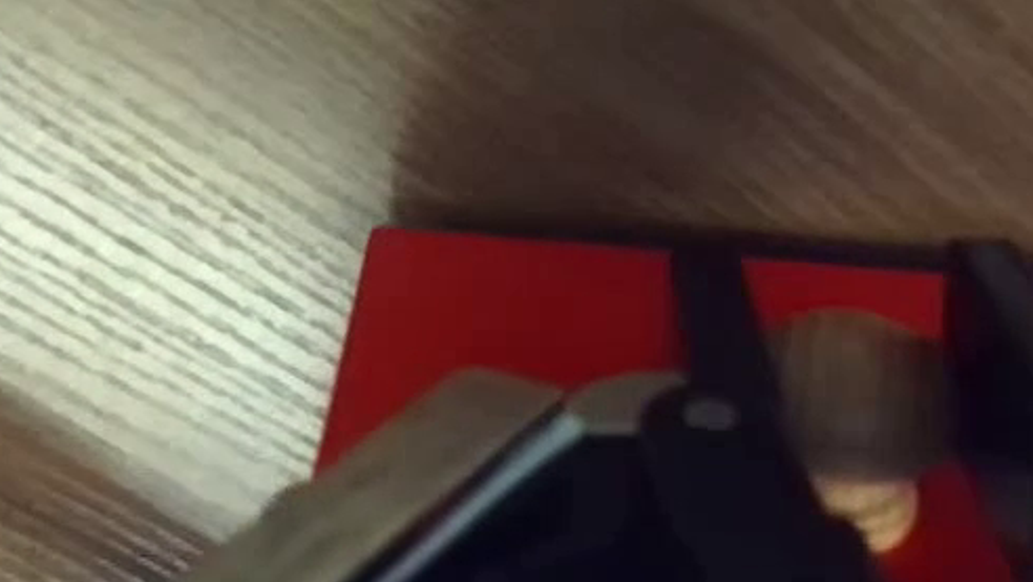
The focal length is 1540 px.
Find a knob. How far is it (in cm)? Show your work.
Location: (866, 398)
Endpoints: (852, 312), (886, 549)
Span in pixels = sqrt((886 - 852)^2 + (549 - 312)^2) = 239 px
Actual span: about 2.5 cm
Depth = focal length * actual span / span in pixels = 1540 * 2.5 / 239 = 16.1 cm
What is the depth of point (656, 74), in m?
0.207
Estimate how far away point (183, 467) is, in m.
0.251
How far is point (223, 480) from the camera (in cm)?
25.3
